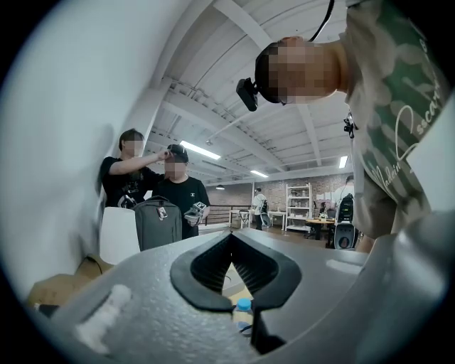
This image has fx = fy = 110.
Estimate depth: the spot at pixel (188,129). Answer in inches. Maybe 105.6in.
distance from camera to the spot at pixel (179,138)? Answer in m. It's about 3.130m away.
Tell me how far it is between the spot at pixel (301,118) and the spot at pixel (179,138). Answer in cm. They're about 338.0cm apart.
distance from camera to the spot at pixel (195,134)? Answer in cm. 292.3cm from the camera.
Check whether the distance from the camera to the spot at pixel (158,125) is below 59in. no
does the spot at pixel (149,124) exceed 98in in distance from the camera no
